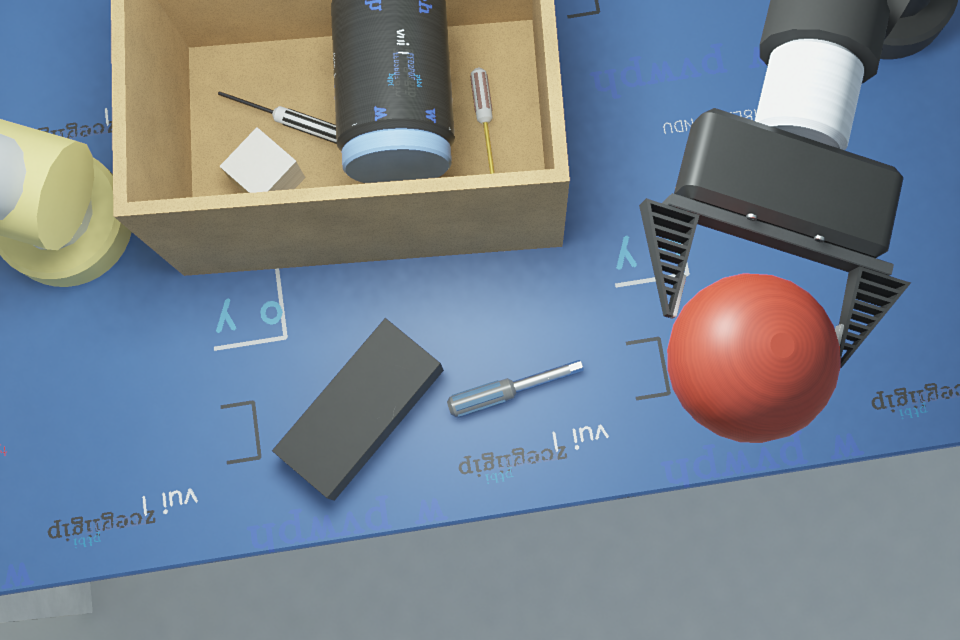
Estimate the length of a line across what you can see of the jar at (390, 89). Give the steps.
Real size ≈ 8.2 cm
Edge pixels: (334, 92), (451, 87)
Size in pixels = sqrt((451 - 334)^2 + (92 - 87)^2) = 117 px
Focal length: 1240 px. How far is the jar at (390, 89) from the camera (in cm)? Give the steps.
Depth = focal length * real size / size in pixels = 1240 * 8.2 / 117 = 86.9 cm
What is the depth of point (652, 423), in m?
0.943
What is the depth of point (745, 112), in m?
0.989
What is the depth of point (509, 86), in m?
0.997
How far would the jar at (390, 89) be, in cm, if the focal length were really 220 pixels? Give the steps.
Depth = focal length * real size / size in pixels = 220 * 8.2 / 117 = 15.4 cm
